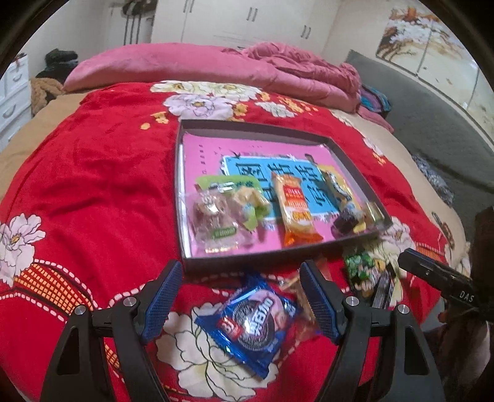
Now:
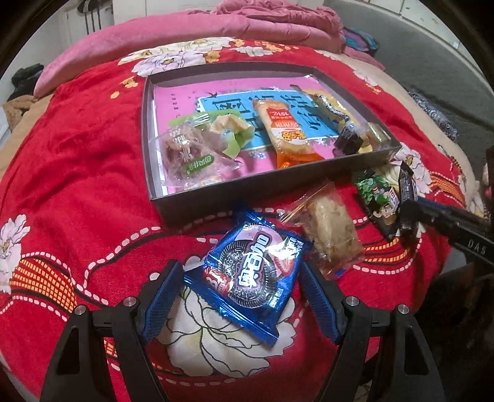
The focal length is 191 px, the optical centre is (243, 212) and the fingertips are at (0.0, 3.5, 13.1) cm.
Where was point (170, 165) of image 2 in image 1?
[197, 226]
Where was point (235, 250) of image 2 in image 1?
[247, 306]
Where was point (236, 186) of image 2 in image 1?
[251, 257]
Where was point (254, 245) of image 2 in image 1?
[261, 305]
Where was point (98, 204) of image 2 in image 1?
[123, 239]
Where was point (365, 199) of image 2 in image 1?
[350, 274]
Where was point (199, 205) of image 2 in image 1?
[218, 264]
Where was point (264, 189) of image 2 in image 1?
[270, 259]
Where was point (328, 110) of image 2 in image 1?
[334, 188]
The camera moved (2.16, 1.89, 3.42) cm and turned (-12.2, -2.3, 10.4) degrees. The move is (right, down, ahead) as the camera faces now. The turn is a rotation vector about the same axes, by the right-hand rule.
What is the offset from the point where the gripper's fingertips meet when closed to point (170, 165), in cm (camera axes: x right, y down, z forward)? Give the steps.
Same point in image 1: (197, 226)
Lens distortion: too large to triangulate
Estimated depth ≈ 13.5 cm
Right of the camera ≈ -5.5 cm
Down from the camera ≈ -3.6 cm
From the fingertips = (right, down, depth) − fingertips = (-5.5, -3.6, 13.5) − (0.0, 3.5, 13.1) = (-5.5, -7.1, 0.4) cm
Is that point where the fingertips would close? no
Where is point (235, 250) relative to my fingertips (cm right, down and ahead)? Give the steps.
Same point in image 1: (247, 306)
Lens distortion: small
Without the rotation = (247, 306) rotated by (12.2, 2.3, -10.4) degrees = (266, 257)
Disparity in x = 266 − 235 = 31 px
Pixels from centre = 266 − 243 = 23 px
Depth = (focal length × move right − pixels from centre × move ahead) / disparity = (191 × 2.16 − 23 × 3.42) / 31 = (412.56 − 78.66) / 31 = 333.9 / 31 = 10.8 cm
Right of the camera = (x − centre x) × depth / focal length = (235 − 243) × 10.8 / 191 = -0.5 cm
Down from the camera = (y − centre y) × depth / focal length = (250 − 212) × 10.8 / 191 = 2.1 cm
From the fingertips = (right, down, depth) − fingertips = (-0.5, 2.1, 10.8) − (0.0, 3.5, 13.1) = (-0.5, -1.4, -2.3) cm
Is that point where the fingertips would close? no
